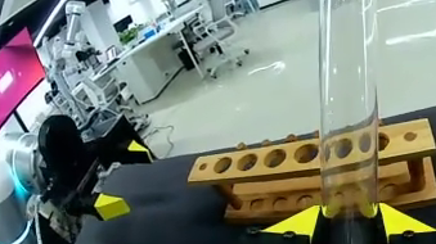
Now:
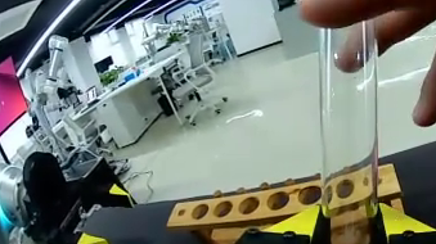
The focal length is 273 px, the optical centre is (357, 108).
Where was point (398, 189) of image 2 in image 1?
[432, 145]
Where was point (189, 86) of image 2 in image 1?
[211, 40]
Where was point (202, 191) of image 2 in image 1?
[225, 144]
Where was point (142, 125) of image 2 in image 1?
[162, 80]
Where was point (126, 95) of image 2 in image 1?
[146, 52]
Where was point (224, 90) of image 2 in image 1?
[246, 42]
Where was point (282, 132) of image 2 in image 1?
[304, 84]
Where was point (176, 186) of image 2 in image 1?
[198, 139]
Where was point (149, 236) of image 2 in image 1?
[169, 192]
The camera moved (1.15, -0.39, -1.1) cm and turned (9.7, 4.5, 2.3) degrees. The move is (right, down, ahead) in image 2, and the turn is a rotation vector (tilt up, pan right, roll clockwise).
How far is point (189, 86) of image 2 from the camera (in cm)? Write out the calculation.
Match in image 1: (211, 40)
Lens distortion: too large to triangulate
Estimated depth: about 262.9 cm
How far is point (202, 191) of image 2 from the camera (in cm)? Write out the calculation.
Match in image 1: (225, 144)
Lens distortion: too large to triangulate
Estimated depth: about 163.0 cm
